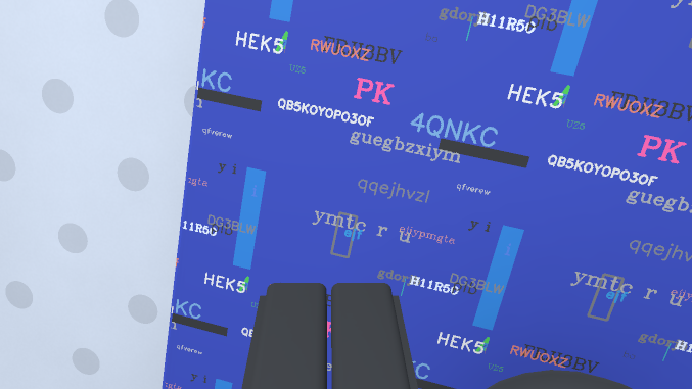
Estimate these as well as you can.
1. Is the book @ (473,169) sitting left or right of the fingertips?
Right.
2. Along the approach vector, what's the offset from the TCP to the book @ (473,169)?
3.7cm.
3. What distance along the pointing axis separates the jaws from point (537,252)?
3.3cm.
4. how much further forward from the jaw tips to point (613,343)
2.7cm.
